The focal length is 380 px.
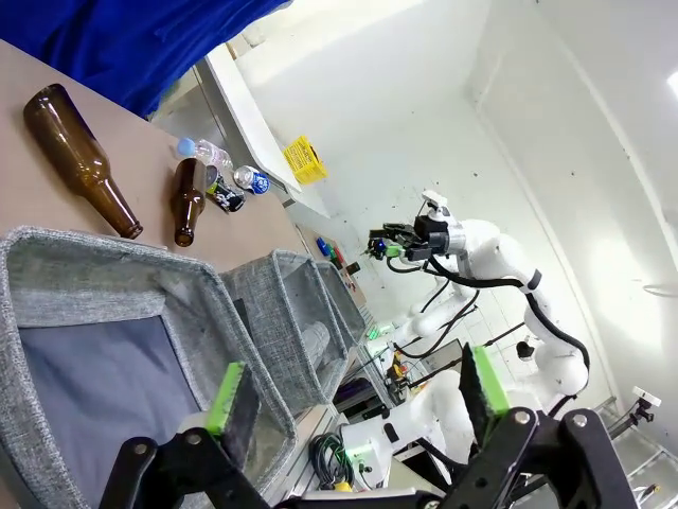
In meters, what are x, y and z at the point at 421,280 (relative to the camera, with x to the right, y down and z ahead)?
(0.726, 0.172, 3.363)

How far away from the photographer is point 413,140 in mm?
3413

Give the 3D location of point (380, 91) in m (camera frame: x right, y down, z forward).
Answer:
(0.300, -1.227, 2.592)

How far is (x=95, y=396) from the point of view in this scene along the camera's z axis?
0.820ft

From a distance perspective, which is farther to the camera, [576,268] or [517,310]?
[517,310]

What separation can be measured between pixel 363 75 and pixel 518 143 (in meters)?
1.501

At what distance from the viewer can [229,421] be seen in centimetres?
10.8

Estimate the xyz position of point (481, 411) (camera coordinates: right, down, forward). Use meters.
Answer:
(0.044, 0.047, 0.108)

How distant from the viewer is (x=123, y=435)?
25.6 cm

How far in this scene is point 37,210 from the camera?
0.268 m

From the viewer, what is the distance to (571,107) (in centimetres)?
196.5

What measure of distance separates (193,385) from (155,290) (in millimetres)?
112

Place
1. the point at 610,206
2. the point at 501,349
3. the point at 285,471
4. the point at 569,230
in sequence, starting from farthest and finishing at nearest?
the point at 501,349, the point at 569,230, the point at 610,206, the point at 285,471

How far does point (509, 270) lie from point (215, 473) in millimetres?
841

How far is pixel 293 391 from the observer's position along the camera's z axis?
0.466 meters

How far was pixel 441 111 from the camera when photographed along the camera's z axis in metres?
3.343

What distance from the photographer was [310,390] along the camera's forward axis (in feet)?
1.524

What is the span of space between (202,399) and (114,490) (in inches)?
13.00

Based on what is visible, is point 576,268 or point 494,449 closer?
point 494,449

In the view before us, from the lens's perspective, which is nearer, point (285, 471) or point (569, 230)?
point (285, 471)

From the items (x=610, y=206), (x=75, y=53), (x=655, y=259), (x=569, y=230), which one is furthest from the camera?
(x=569, y=230)

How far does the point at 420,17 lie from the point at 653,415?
2205mm

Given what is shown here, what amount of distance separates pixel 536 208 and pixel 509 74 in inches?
50.97
